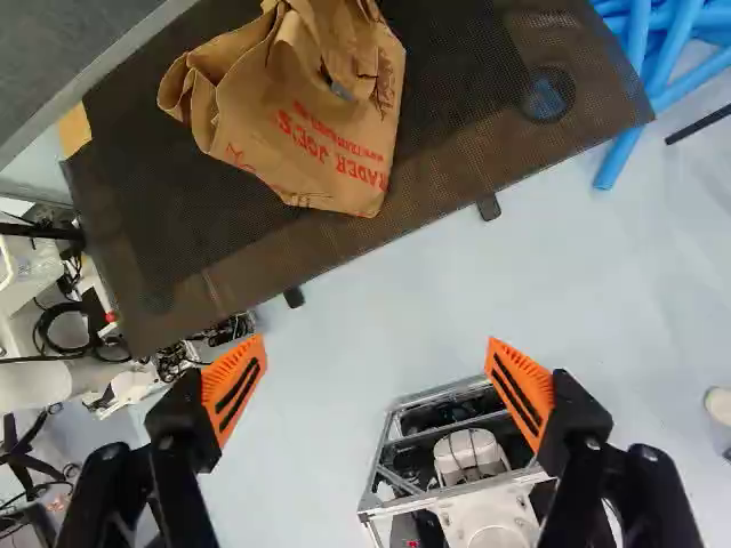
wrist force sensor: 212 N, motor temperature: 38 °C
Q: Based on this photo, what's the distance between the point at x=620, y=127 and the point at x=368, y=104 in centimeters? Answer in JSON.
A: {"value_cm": 40.1}
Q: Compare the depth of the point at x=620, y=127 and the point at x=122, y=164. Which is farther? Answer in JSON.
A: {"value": "point at x=122, y=164"}
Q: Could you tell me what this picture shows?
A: A gripper with two orange-tipped fingers looks over a dark mesh surface with a crumpled brown Trader Joe's paper bag on it, with a pale floor, a metal-framed machine, cables and blue tubes around it.
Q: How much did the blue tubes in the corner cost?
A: I can't tell the price of the blue tubes from a photo.
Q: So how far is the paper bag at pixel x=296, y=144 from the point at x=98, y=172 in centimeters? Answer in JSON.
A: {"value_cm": 65.4}
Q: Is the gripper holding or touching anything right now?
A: No, it's empty.
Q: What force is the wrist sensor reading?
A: 212 N
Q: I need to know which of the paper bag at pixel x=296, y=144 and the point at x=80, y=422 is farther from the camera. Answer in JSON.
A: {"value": "point at x=80, y=422"}
